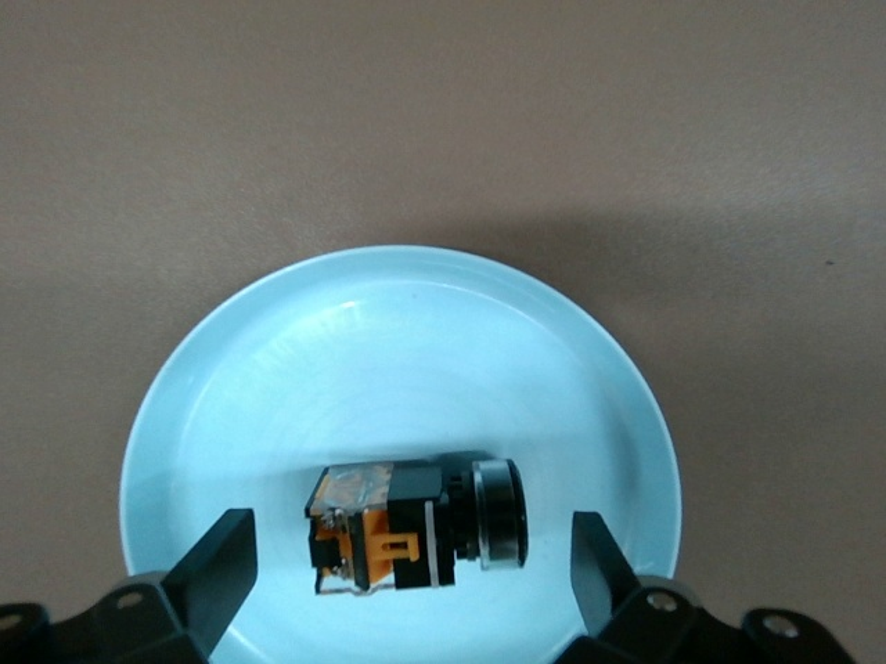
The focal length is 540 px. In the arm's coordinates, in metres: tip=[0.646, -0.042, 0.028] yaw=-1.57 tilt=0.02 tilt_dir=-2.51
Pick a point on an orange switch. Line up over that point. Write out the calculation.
Orange switch: pixel (410, 526)
Where the gripper would land: (413, 540)
Offset right in the image: about -0.001 m
Offset up in the image: about 0.007 m
Image right, in the arm's axes = (cos(yaw), sin(yaw)) = (cos(-1.57), sin(-1.57)) = (0.001, -1.000)
Image up, in the arm's axes = (-sin(yaw), cos(yaw)) = (1.000, 0.001)
Move = offset right * image right + offset up * image up = -0.001 * (0.001, -1.000) + 0.007 * (1.000, 0.001) = (0.007, 0.001) m
Goal = tip + move = (0.646, -0.042) + (0.007, 0.001) = (0.653, -0.041) m
Distance to move = sqrt(0.007^2 + 0.001^2) = 0.007 m
Lined up before moving (within 0.02 m)? 0.007 < 0.02, so yes
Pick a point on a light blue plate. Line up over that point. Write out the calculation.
Light blue plate: pixel (402, 347)
Where the gripper would land: (413, 540)
Offset right in the image: about -0.003 m
Offset up in the image: about 0.056 m
Image right, in the arm's axes = (cos(yaw), sin(yaw)) = (cos(-1.57), sin(-1.57)) = (0.001, -1.000)
Image up, in the arm's axes = (-sin(yaw), cos(yaw)) = (1.000, 0.001)
Move = offset right * image right + offset up * image up = -0.003 * (0.001, -1.000) + 0.056 * (1.000, 0.001) = (0.056, 0.003) m
Goal = tip + move = (0.646, -0.042) + (0.056, 0.003) = (0.702, -0.039) m
Distance to move = sqrt(0.056^2 + 0.003^2) = 0.056 m
Lined up before moving (within 0.02 m)? 0.056 >= 0.02, so no
